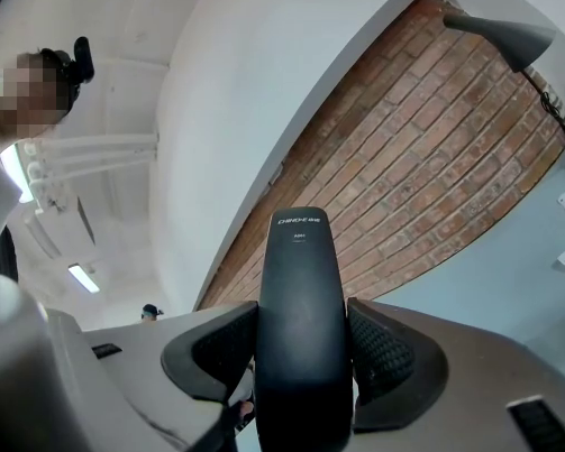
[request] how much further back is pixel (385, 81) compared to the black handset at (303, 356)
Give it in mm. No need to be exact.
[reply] 293mm.
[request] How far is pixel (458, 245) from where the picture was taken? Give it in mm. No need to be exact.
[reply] 366mm.
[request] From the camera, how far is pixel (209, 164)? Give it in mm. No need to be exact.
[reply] 845mm.
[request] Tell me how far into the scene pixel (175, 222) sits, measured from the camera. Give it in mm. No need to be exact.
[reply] 1467mm.
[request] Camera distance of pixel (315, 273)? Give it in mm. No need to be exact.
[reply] 101mm.
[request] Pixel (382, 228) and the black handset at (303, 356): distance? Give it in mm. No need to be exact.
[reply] 556mm.
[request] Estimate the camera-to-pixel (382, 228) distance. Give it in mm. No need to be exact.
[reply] 521mm.
